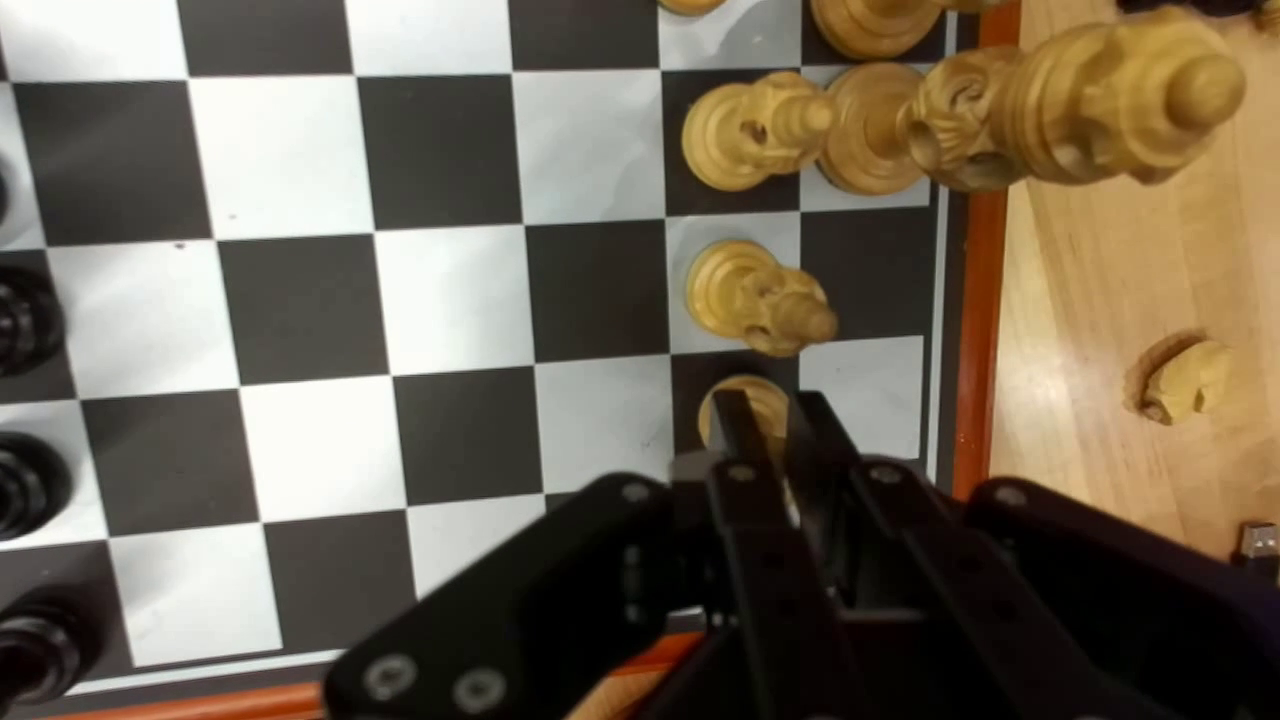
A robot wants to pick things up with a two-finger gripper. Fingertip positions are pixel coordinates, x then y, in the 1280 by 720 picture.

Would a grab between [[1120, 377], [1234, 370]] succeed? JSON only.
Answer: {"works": true}

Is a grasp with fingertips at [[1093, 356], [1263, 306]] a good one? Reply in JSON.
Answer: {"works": false, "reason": "slips"}

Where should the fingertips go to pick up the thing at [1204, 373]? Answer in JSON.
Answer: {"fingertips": [[1123, 358], [1238, 393]]}

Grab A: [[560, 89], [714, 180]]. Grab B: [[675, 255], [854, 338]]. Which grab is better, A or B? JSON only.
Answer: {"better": "B", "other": "misses"}

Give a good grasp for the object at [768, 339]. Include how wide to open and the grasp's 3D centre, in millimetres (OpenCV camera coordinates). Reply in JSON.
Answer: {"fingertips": [[727, 384], [799, 223]], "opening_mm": 43, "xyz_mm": [30, -14, 179]}

